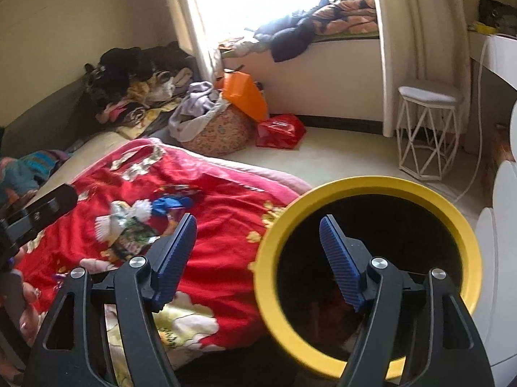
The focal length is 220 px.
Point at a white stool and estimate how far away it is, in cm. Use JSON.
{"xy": [429, 105], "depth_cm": 69.8}
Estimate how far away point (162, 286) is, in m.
0.071
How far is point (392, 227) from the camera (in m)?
0.284
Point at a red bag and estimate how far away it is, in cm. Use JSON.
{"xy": [283, 131], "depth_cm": 151.0}
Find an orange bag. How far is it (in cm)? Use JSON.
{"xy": [241, 91], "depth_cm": 151.2}
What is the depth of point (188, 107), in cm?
151.6
